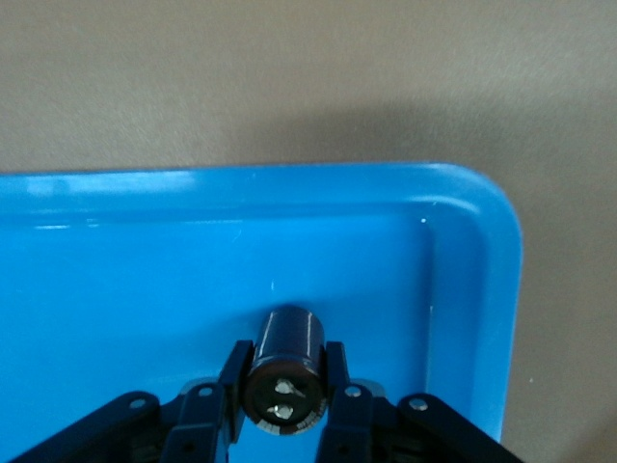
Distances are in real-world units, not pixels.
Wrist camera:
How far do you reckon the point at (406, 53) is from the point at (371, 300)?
~4.2 inches
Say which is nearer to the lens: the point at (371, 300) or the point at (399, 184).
The point at (399, 184)
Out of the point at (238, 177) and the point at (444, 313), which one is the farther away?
The point at (444, 313)
